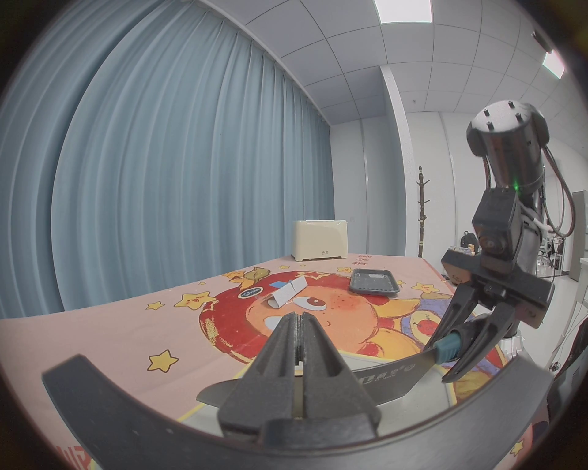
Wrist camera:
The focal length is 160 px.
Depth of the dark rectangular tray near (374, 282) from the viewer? Roughly 13.9 inches.
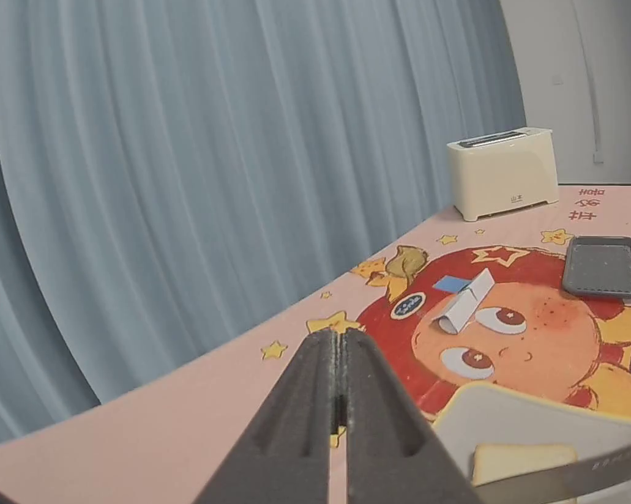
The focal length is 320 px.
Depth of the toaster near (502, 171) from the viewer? Roughly 23.1 inches.
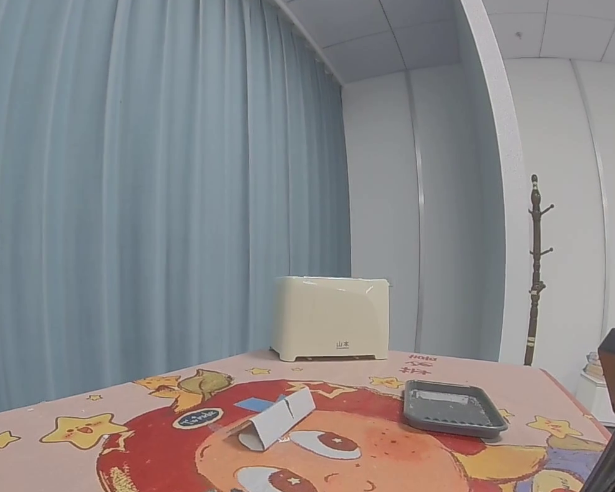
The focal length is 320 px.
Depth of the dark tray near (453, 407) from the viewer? Roughly 13.8 inches.
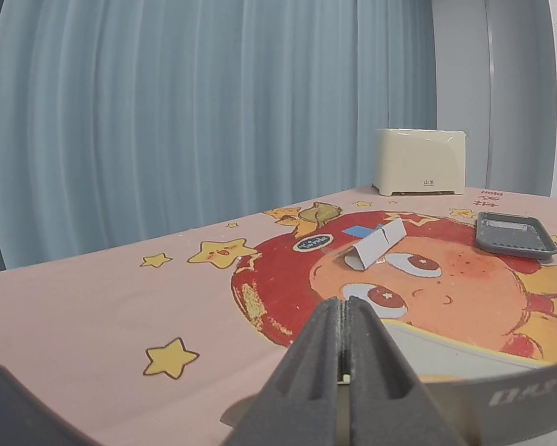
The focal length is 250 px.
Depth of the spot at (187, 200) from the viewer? Roughly 34.8 inches.
